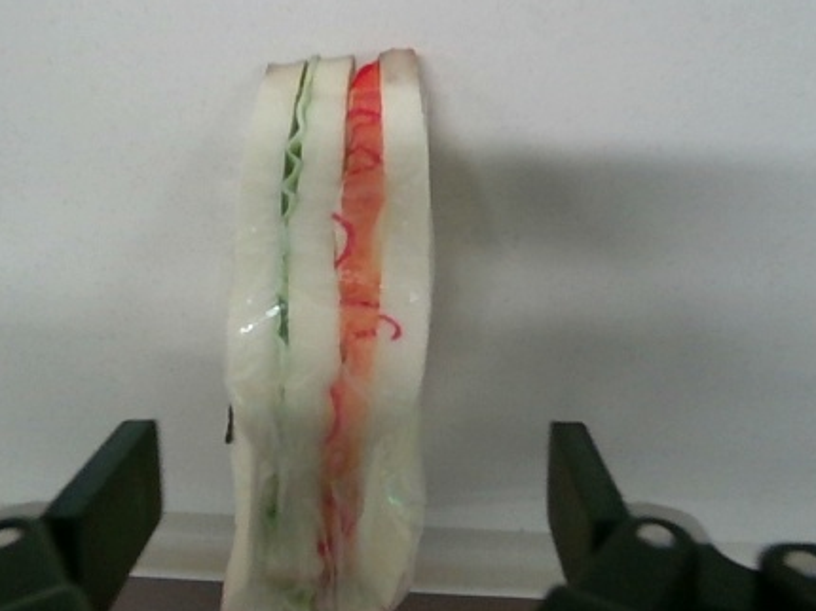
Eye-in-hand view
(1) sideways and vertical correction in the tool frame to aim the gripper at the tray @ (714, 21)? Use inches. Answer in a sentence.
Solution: It's 4.0 inches right and 3.8 inches up in the gripper's frame.
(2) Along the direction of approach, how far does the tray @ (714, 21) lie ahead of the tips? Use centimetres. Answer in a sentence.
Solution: Along the tool axis, the tray @ (714, 21) sits beyond the tool tip by 7.0 centimetres.
